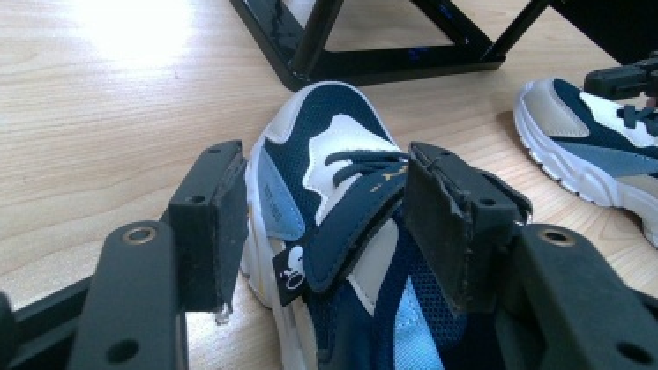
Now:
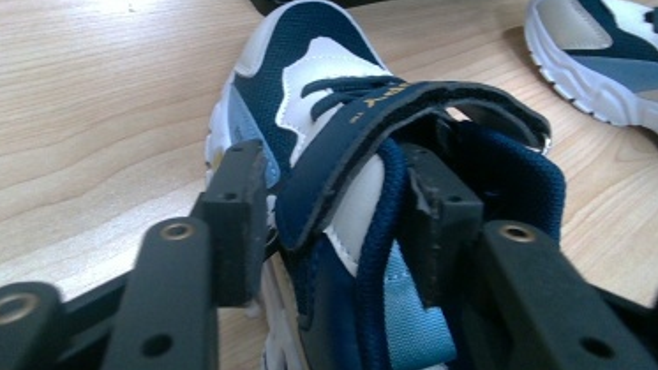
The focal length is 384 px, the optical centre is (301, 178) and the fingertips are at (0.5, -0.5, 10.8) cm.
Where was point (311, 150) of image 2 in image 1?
[336, 211]
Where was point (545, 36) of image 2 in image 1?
[532, 123]
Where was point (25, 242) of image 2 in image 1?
[72, 272]
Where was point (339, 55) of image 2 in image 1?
[356, 131]
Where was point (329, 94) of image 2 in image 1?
[348, 164]
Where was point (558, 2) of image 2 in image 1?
[541, 96]
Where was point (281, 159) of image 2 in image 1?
[307, 216]
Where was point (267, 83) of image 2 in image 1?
[295, 150]
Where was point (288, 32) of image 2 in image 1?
[313, 108]
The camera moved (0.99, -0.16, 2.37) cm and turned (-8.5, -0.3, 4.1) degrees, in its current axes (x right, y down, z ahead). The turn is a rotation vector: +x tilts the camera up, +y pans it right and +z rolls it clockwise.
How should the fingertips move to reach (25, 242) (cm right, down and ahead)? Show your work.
Same point in image 1: (72, 272)
Lens distortion: small
With the camera's turn undone = (72, 272) rotated by (8.5, 0.3, -4.1) degrees = (86, 229)
Disparity in x = 86 - 25 = 61 px
Pixels from centre = 86 - 301 = -215 px
Depth = (focal length · move right - pixels from centre · move ahead) / disparity = (384 · 0.99 - (-215) · 2.37) / 61 = (380.16 - (-509.55)) / 61 = 889.71 / 61 = 14.6 cm
Right of the camera = (x - centre x) · depth / focal length = (25 - 301) · 14.6 / 384 = -10.5 cm
Down from the camera = (y - centre y) · depth / focal length = (242 - 178) · 14.6 / 384 = 2.4 cm
From the fingertips = (right, down, depth) - fingertips = (-10.5, 2.4, 14.6) - (0.5, -0.5, 10.8) = (-11.0, 2.9, 3.8) cm
If I closed now, would that point be between the fingertips? no
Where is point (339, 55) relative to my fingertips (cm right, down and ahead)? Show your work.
Same point in image 1: (356, 131)
Lens distortion: small
With the camera's turn undone = (356, 131) rotated by (8.5, 0.3, -4.1) degrees = (354, 68)
Disparity in x = 354 - 339 = 15 px
Pixels from centre = 354 - 301 = 53 px
Depth = (focal length · move right - pixels from centre · move ahead) / disparity = (384 · 0.99 - 53 · 2.37) / 15 = (380.16 - 125.61) / 15 = 254.55 / 15 = 17.0 cm
Right of the camera = (x - centre x) · depth / focal length = (339 - 301) · 17.0 / 384 = 1.7 cm
Down from the camera = (y - centre y) · depth / focal length = (55 - 178) · 17.0 / 384 = -5.4 cm
From the fingertips = (right, down, depth) - fingertips = (1.7, -5.4, 17.0) - (0.5, -0.5, 10.8) = (1.2, -4.9, 6.2) cm
If I closed now, would that point be between the fingertips? no
